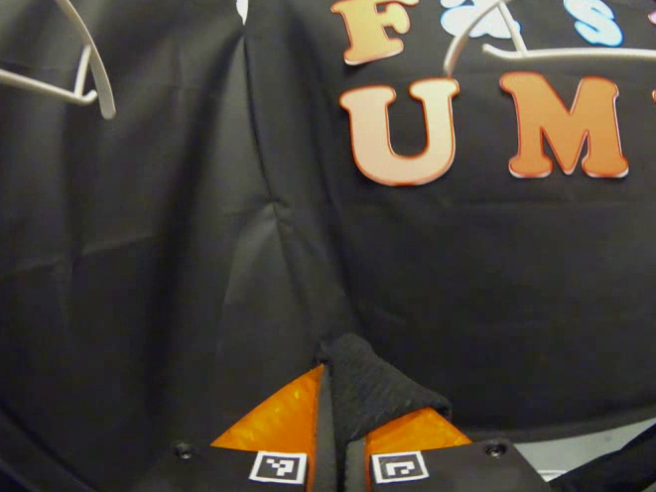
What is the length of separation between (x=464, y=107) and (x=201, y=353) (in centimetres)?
97.6

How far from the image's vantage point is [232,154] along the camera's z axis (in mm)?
836

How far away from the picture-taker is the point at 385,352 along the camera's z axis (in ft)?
2.945

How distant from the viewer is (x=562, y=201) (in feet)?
2.021

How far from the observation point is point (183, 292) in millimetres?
705

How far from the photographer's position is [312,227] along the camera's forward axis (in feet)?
3.015

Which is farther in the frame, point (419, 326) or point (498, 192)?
point (419, 326)

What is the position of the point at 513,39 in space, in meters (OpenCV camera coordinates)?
(0.491, -0.612, 0.557)

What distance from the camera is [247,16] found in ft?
2.814

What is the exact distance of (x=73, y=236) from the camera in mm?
432

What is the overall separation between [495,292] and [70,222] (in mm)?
956

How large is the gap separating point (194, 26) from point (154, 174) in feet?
1.835

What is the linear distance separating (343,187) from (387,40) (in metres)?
0.520

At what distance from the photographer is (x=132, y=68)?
51.4 centimetres

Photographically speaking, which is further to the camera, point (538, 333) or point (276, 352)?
point (276, 352)

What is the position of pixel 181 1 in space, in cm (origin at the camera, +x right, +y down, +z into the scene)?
(-45.9, -81.1, 59.0)
